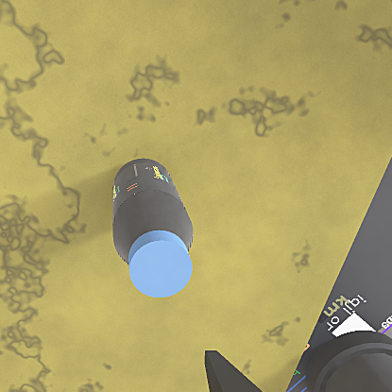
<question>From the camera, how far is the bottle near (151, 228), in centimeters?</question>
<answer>About 23.1 centimeters.</answer>
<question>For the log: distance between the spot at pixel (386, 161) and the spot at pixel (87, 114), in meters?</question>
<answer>About 0.231 meters.</answer>
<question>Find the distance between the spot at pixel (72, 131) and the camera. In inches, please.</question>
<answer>About 12.9 inches.</answer>
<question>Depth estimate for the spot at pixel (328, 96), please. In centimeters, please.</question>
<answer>About 35.5 centimeters.</answer>
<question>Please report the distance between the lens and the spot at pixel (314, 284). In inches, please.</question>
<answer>About 15.8 inches.</answer>
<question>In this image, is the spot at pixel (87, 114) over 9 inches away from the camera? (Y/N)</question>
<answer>Y.</answer>
